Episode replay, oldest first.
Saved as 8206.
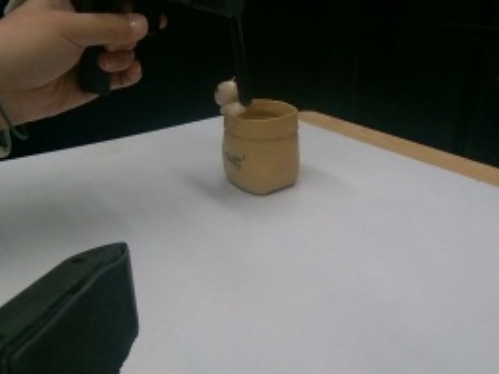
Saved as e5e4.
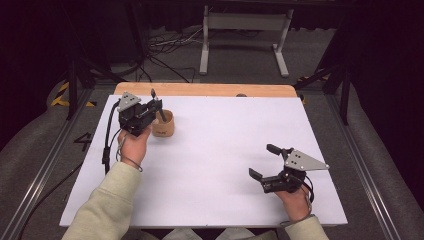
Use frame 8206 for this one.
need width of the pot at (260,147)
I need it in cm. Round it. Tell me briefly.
Best guess: 7 centimeters.
